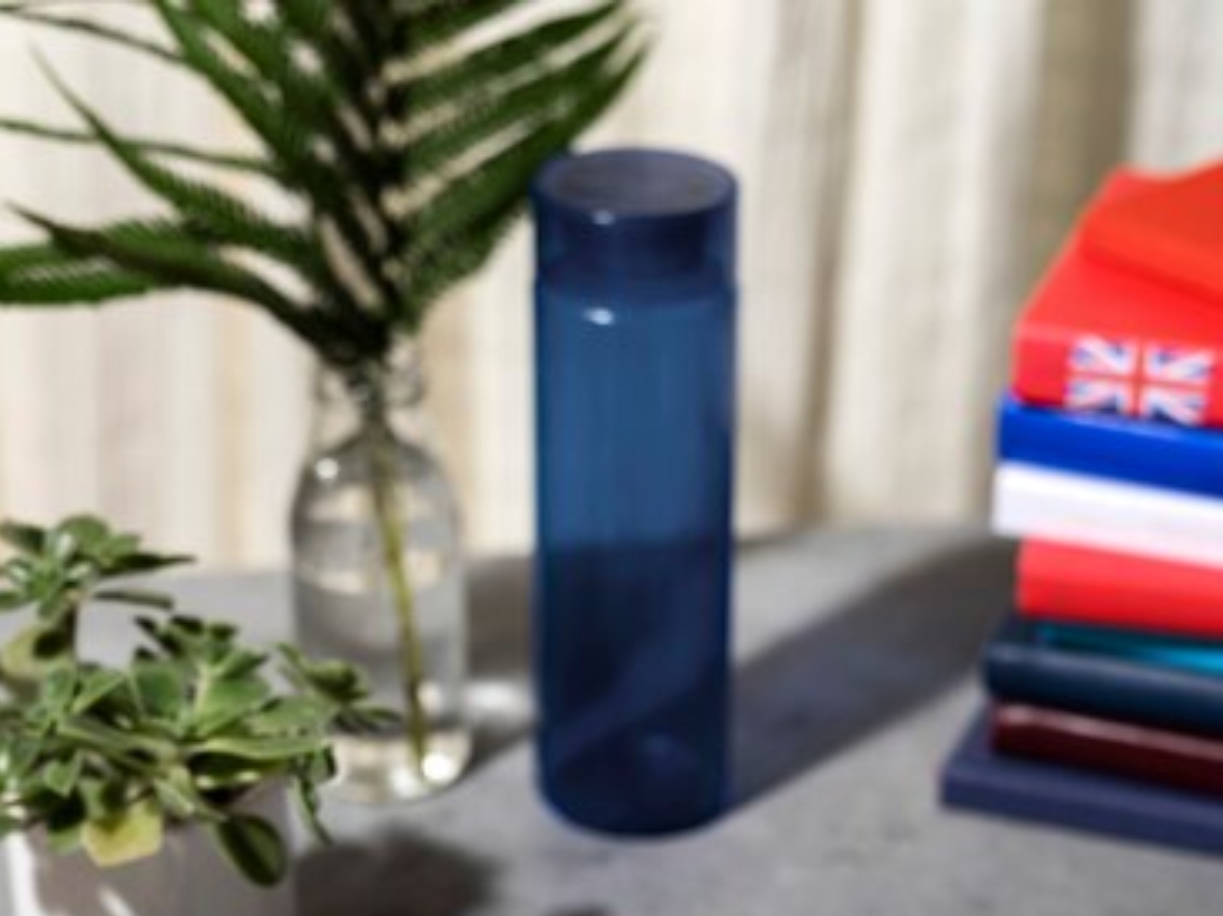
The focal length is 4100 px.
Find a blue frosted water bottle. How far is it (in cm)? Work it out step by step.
Location: (636, 486)
Edges: (636, 152), (636, 834)
Apparent size = 834 - 152 = 682 px
Actual size ~ 20.6 cm
Distance = focal length * actual size / apparent size = 4100 * 20.6 / 682 = 123.8 cm
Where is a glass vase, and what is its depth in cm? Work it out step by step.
Location: (385, 576)
Edges: (362, 369), (412, 797)
Apparent size = sqrt((412 - 362)**2 + (797 - 369)**2) = 431 px
Actual size ~ 13.4 cm
Distance = focal length * actual size / apparent size = 4100 * 13.4 / 431 = 127.5 cm
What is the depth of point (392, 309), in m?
1.260
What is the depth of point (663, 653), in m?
1.266
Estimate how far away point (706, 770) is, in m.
1.296
